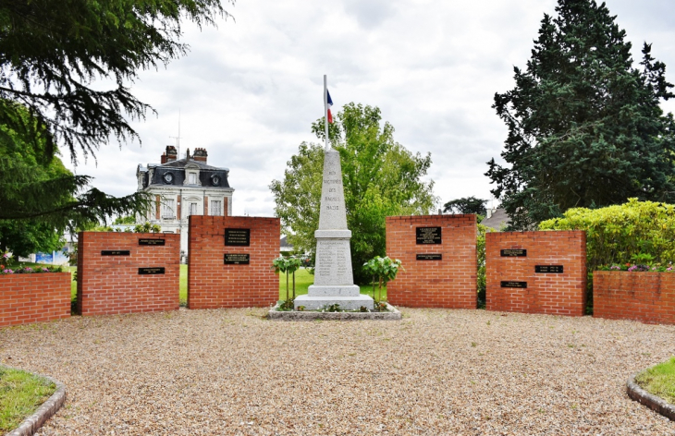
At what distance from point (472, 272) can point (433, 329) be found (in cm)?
321

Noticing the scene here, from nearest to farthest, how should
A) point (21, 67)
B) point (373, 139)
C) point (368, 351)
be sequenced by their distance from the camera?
point (368, 351) < point (21, 67) < point (373, 139)

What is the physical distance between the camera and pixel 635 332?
26.6 feet

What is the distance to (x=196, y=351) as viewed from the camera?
646 cm

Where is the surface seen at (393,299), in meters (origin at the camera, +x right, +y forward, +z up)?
(1.26, 11.33, -1.84)

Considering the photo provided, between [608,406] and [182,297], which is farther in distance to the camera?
[182,297]

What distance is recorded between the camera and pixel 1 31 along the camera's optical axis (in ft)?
21.3

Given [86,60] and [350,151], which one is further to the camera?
[350,151]

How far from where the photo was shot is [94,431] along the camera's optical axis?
12.6 ft

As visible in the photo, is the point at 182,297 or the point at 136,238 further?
the point at 182,297

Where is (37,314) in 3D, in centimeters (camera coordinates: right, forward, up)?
(-537, 903, -173)

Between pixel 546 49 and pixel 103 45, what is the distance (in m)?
17.9

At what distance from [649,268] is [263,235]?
7.68 m

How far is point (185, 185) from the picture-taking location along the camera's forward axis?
1622 inches

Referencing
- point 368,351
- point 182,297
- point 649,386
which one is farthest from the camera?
point 182,297

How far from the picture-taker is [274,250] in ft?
36.9

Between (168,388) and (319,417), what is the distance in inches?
65.6

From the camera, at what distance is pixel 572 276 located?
10062mm

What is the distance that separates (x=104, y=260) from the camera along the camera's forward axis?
9977 mm

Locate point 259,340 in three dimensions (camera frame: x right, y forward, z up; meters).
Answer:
(-1.11, 7.13, -1.73)

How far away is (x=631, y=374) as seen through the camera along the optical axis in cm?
541

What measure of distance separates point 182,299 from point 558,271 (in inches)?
342

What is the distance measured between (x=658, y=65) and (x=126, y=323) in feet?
66.7
